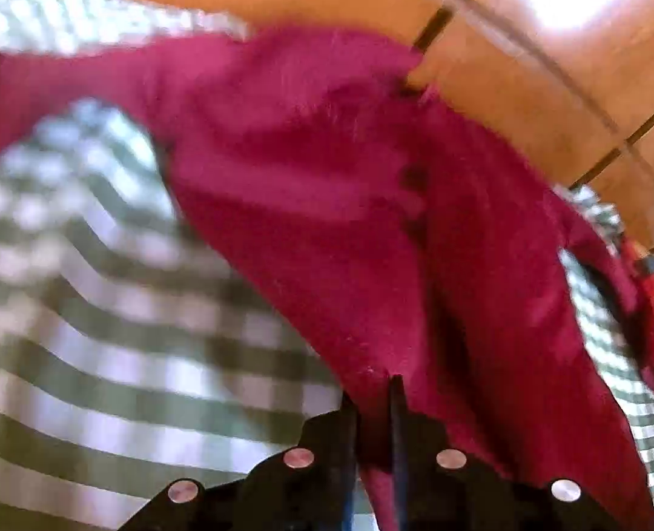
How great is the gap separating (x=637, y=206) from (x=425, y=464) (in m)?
0.798

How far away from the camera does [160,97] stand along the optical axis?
0.218 metres

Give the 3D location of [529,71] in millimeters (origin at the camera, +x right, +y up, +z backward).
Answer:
(265, 274, -404)

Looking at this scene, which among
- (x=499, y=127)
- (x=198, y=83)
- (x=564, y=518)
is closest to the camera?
(x=564, y=518)

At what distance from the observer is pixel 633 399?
0.329 metres

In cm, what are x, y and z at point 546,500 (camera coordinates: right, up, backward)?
(4.6, -5.0, -5.8)

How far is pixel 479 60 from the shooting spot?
409 millimetres

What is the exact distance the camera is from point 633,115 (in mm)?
411

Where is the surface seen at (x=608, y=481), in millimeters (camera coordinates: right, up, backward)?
(176, -134, -156)

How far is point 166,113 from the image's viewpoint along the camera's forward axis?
0.709 ft

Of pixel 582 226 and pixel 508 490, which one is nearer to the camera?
pixel 508 490

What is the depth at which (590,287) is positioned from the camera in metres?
0.398

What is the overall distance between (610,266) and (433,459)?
18.75 inches

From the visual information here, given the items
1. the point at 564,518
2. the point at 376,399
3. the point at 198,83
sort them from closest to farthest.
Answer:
the point at 564,518, the point at 376,399, the point at 198,83

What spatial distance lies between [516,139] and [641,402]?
0.432m

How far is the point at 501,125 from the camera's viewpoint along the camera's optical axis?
489 mm

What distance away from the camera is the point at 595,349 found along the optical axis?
1.093 feet

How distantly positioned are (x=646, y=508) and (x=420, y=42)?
522 millimetres

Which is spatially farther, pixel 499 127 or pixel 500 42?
pixel 499 127

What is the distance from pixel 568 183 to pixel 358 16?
461 millimetres

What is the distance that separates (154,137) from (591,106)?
1.860ft

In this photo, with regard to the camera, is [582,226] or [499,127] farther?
[499,127]

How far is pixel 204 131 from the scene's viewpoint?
214 mm
